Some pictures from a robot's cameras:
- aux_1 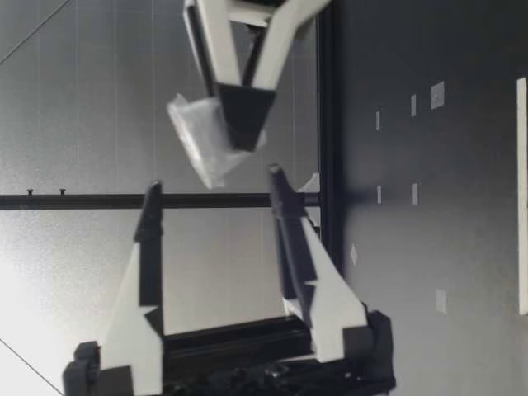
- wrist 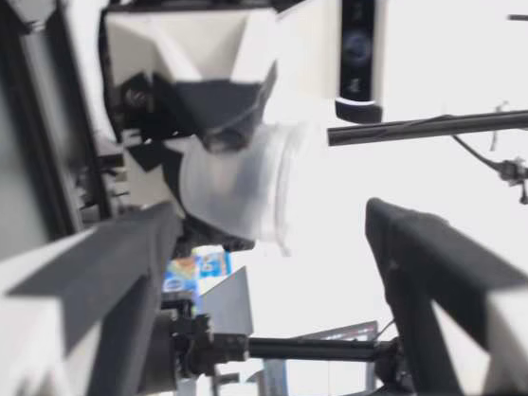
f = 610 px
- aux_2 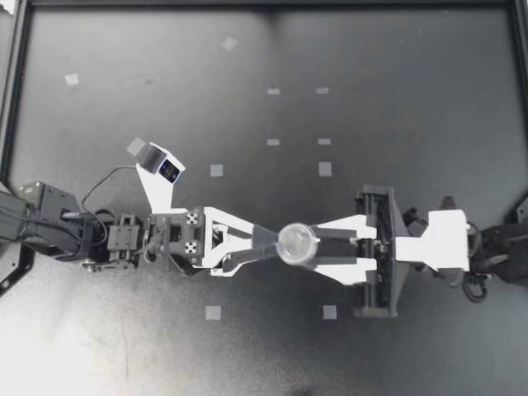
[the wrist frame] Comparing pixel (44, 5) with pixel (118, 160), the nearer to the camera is pixel (44, 5).
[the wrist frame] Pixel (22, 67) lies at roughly 0.512 m from the camera.
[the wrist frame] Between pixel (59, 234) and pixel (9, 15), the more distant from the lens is pixel (59, 234).
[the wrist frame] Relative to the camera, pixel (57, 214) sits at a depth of 0.583 m.
